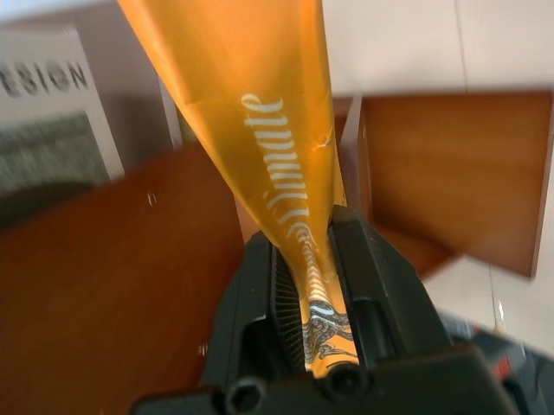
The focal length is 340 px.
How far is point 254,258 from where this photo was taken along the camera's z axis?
0.250 feet

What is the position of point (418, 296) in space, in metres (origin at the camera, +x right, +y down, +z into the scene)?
(0.026, 0.016, 0.063)

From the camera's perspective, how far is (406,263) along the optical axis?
0.069 m

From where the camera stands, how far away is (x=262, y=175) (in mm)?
66

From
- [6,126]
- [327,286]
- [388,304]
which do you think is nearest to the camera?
[388,304]

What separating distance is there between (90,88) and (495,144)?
11.86 inches

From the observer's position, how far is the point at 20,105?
0.165 metres

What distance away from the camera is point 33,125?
0.174m

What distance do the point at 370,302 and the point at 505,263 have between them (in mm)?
294

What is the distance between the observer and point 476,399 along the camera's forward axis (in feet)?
0.144

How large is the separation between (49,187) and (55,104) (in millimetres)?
46

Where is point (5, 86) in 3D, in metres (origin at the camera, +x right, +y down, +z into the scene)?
(-0.127, -0.058, 0.157)

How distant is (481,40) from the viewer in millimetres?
278

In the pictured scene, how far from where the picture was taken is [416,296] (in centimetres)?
6.3

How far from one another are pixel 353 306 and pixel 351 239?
1.5 cm

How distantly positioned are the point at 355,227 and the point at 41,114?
0.182 meters

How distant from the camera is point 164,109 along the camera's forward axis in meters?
0.272

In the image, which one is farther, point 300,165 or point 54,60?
point 54,60

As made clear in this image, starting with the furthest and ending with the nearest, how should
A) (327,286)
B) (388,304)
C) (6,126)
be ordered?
(6,126)
(327,286)
(388,304)

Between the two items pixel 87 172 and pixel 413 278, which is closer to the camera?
pixel 413 278

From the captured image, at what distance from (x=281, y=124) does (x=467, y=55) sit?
0.306 m

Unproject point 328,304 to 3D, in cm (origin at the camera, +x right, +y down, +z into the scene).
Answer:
(1.4, 2.6, 9.3)
